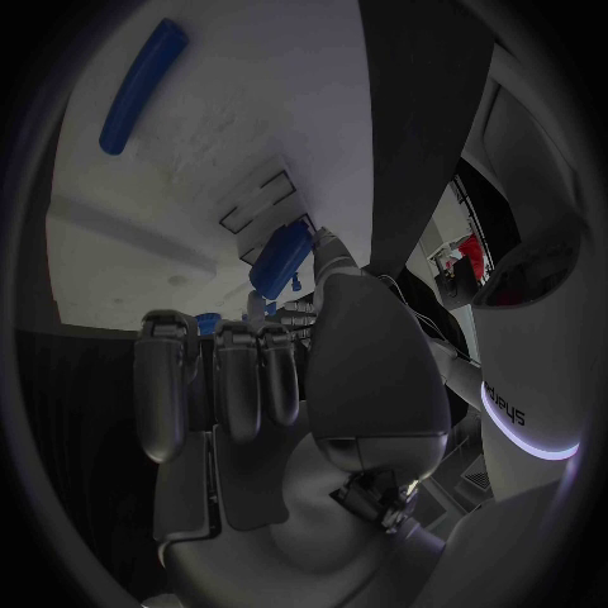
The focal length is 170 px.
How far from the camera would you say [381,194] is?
0.523 feet

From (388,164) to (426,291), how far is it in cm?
151.4

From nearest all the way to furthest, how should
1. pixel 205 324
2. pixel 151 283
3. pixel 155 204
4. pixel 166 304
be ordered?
pixel 155 204 → pixel 151 283 → pixel 166 304 → pixel 205 324

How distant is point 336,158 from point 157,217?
13.4cm

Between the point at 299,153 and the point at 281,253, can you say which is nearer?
the point at 299,153

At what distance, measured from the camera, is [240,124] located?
0.069 meters

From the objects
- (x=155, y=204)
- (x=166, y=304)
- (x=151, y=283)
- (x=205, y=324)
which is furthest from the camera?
(x=205, y=324)

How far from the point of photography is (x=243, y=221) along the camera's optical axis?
11.7 centimetres

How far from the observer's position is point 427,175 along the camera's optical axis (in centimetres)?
14.6

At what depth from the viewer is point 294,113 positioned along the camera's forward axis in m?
0.072

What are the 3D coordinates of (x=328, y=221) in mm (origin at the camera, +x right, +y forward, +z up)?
(32, 172, 70)

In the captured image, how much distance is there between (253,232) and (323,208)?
6.9cm

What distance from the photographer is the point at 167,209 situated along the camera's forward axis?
0.091m

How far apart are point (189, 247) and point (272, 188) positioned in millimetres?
89

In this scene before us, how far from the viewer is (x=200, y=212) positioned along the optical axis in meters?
0.107

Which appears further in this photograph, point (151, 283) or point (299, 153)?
point (151, 283)

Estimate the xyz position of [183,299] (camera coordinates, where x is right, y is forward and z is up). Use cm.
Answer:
(-14.1, 18.0, 0.4)

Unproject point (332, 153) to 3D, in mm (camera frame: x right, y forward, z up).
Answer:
(24, 103, 86)

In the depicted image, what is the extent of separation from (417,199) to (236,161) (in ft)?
0.743

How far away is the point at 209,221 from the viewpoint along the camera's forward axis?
0.385 feet

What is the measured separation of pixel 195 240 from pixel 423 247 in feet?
5.634

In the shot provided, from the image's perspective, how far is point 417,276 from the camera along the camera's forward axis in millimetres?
1281

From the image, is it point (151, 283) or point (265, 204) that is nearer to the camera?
point (265, 204)
